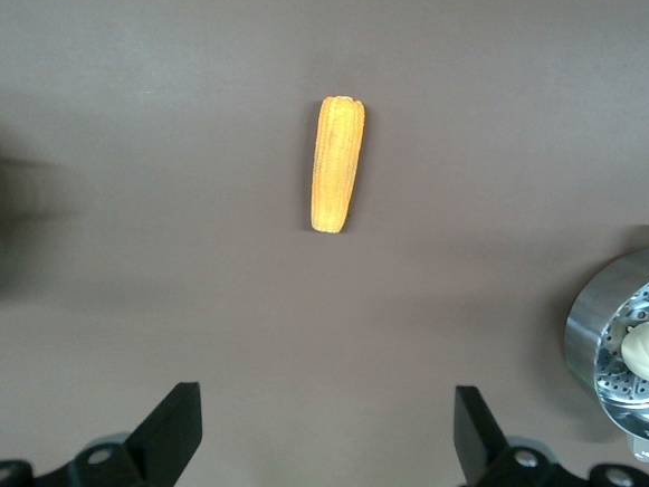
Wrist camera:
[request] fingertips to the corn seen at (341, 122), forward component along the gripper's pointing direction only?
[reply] 325 mm from the fingertips.
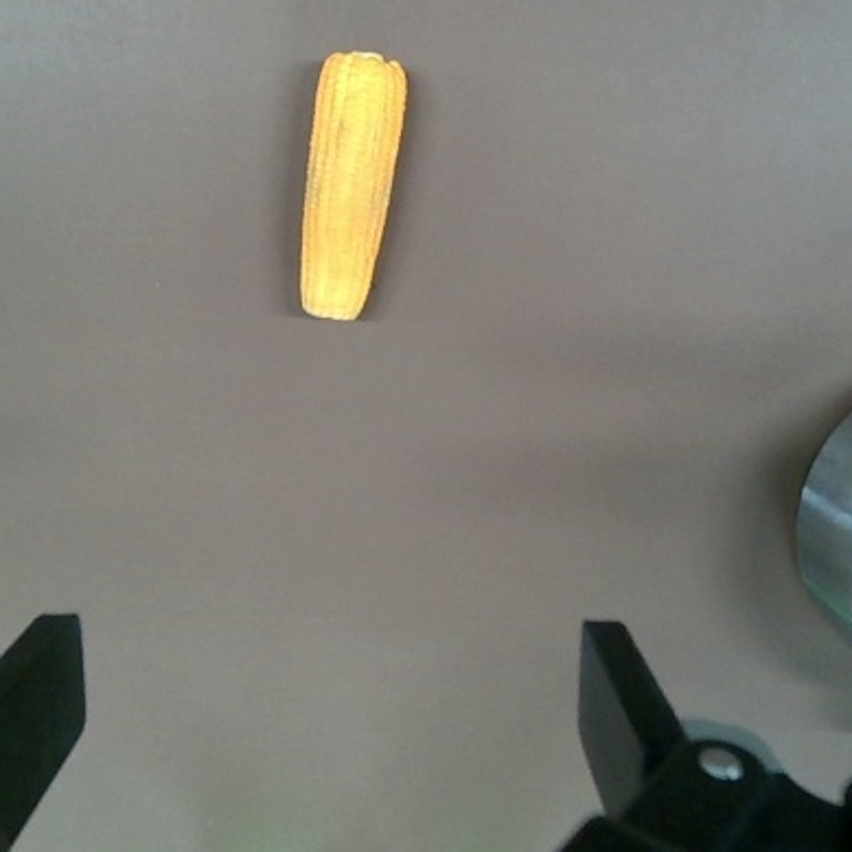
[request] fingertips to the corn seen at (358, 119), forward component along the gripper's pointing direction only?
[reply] 325 mm from the fingertips.
